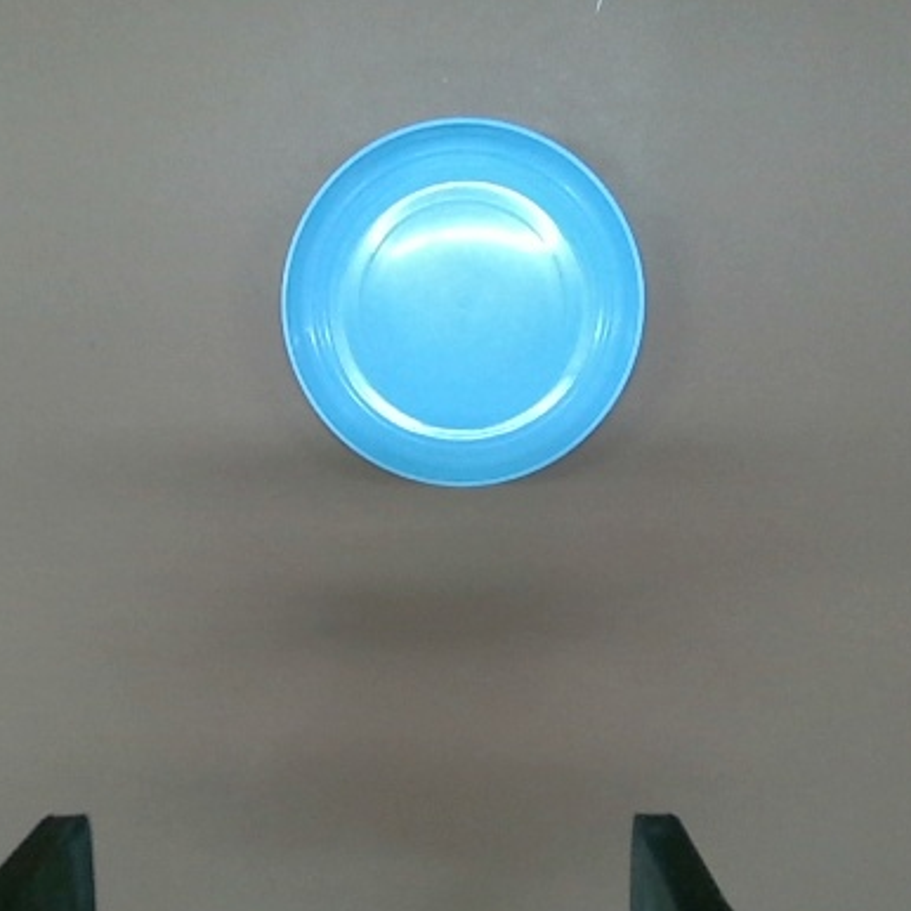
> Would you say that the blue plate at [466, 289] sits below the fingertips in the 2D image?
no
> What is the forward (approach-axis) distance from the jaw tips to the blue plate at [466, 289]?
about 36.4 centimetres
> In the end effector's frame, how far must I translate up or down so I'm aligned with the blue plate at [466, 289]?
up: 14.3 centimetres
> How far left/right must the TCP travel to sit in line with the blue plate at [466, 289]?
right: 3.4 centimetres
